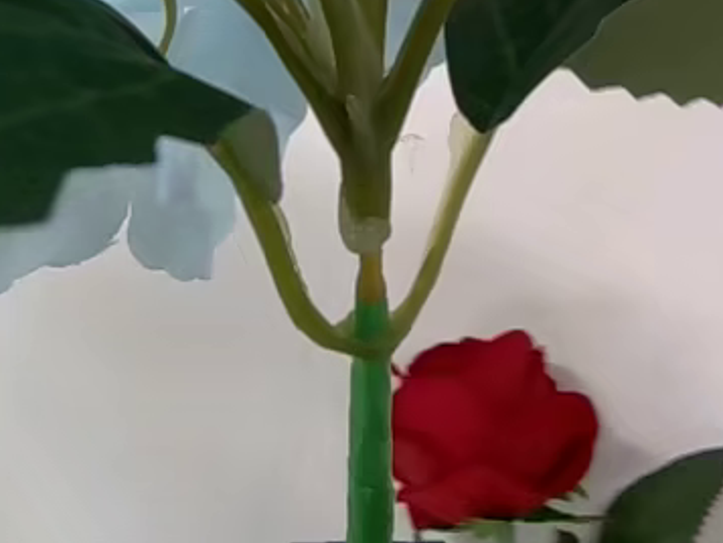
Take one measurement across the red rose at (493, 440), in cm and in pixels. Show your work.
Actual size ≈ 6.0 cm
Edge pixels: (476, 339), (507, 516)
Size in pixels = √((507 − 476)² + (516 − 339)²) = 180 px
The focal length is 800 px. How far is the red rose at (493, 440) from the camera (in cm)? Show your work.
Distance from the camera = focal length × actual size / size in pixels = 800 × 6.0 / 180 = 26.7 cm
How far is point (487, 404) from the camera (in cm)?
26.9
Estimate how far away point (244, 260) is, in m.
0.416
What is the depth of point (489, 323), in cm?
33.4
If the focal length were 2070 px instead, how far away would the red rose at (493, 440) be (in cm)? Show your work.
Distance from the camera = focal length × actual size / size in pixels = 2070 × 6.0 / 180 = 69.0 cm
